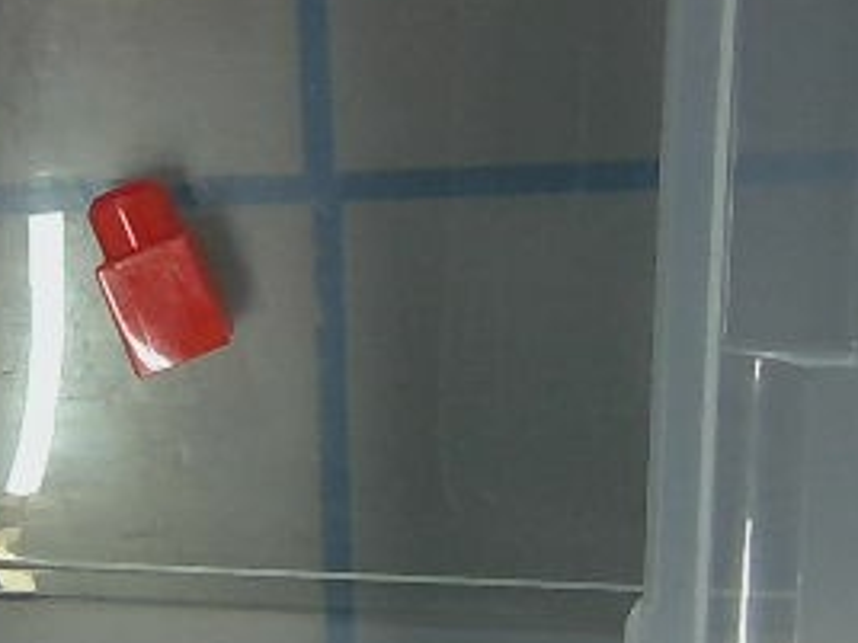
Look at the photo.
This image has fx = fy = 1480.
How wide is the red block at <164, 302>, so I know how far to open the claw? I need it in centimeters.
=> 3.2 cm.
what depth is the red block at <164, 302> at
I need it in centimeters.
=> 45.3 cm.
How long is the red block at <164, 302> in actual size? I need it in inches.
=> 2.3 in.
